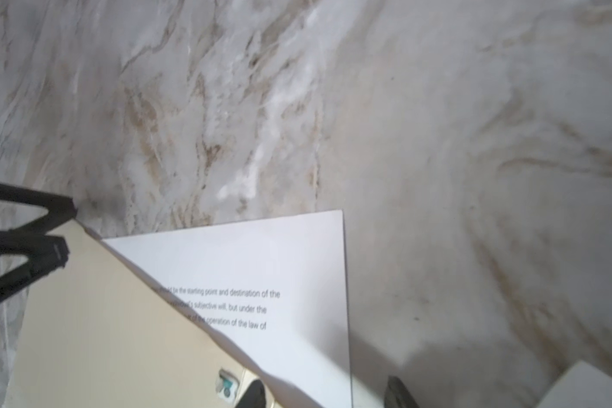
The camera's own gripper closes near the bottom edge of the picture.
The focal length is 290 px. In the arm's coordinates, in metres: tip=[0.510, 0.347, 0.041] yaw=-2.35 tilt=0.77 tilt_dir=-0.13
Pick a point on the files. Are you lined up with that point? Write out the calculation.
Files: at (276, 263)
Going straight down, the gripper lands at: (342, 379)
Error right in the image ~ -0.031 m
Error up in the image ~ 0.040 m
Image right, in the arm's axes = (cos(yaw), sin(yaw)) = (cos(-2.35), sin(-2.35)) = (-0.703, -0.711)
Image up, in the arm's axes = (-sin(yaw), cos(yaw)) = (0.711, -0.703)
Move = error right * image right + error up * image up = -0.031 * (-0.703, -0.711) + 0.040 * (0.711, -0.703) = (0.050, -0.006) m
New position = tip + move = (0.510, 0.347) + (0.050, -0.006) = (0.560, 0.341) m
Length of the move = sqrt(0.050**2 + (-0.006)**2) = 0.050 m
Lined up (within 0.02 m)? 0.050 >= 0.02, so no
